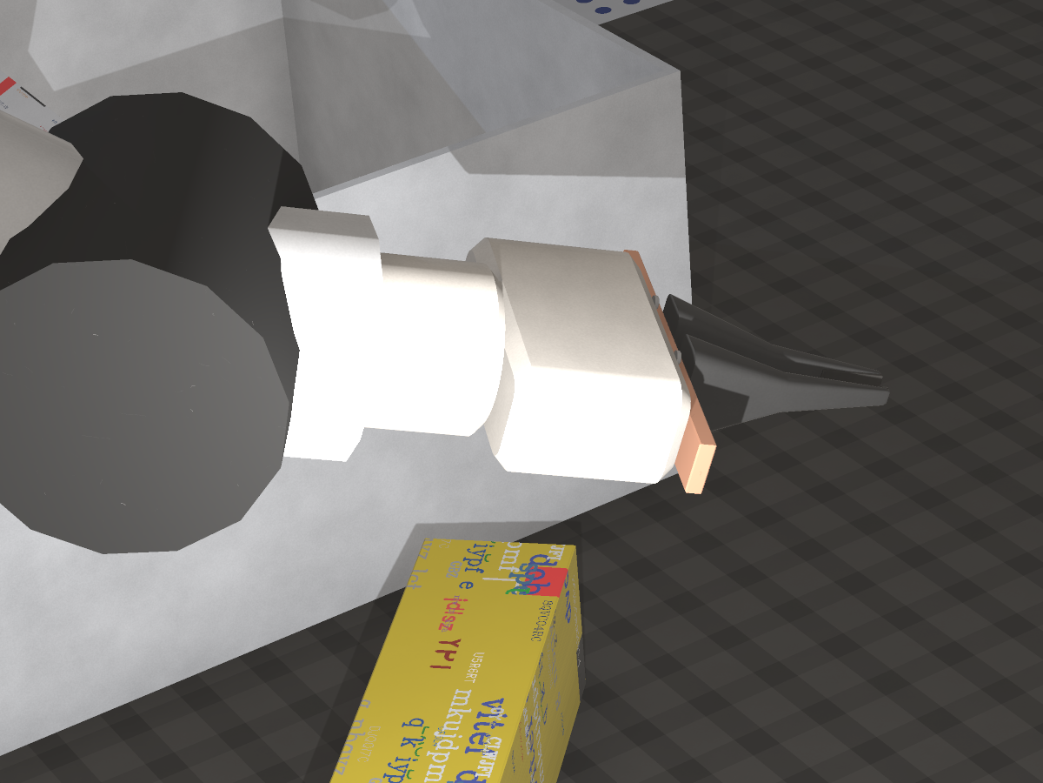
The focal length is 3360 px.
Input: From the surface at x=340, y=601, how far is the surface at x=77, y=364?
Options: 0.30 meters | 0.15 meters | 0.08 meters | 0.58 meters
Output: 0.58 meters
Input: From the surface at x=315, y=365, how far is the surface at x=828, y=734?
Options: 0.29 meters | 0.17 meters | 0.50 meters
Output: 0.50 meters
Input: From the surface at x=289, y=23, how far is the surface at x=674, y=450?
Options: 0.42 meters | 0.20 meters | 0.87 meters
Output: 0.87 meters
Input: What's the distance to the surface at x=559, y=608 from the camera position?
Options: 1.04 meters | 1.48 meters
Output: 1.48 meters
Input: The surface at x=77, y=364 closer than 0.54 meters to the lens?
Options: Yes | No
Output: No
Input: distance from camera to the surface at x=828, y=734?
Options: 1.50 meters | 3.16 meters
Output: 1.50 meters
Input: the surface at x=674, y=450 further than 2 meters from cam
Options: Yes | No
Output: No
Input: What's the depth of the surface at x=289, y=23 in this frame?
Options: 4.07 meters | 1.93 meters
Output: 1.93 meters
